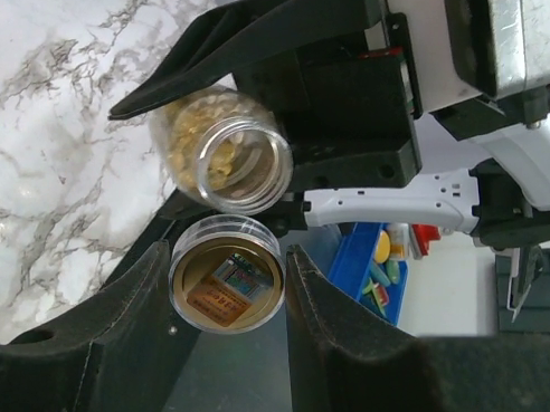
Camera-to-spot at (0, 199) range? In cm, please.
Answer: around 37 cm
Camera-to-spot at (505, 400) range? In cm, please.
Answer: around 3 cm
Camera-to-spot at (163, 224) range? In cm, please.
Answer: around 54 cm
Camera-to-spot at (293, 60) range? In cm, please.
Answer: around 22 cm
